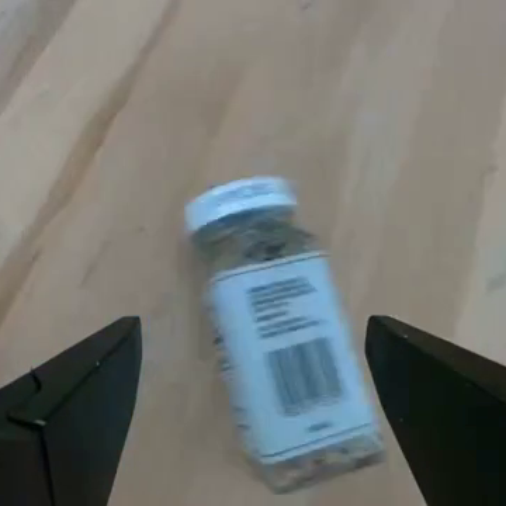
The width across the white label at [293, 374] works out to 0.04 m.
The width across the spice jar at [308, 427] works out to 0.05 m.
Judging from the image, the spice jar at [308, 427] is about 0.10 m long.
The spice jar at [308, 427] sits 0.14 m from the camera.
